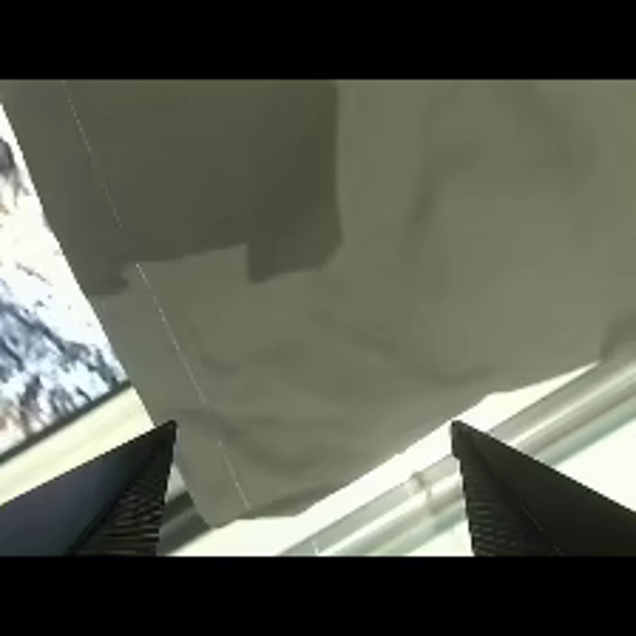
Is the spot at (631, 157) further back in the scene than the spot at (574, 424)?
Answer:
No.
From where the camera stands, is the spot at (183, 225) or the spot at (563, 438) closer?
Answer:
The spot at (183, 225).
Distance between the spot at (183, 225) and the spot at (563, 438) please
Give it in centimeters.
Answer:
Approximately 17.6 centimetres.
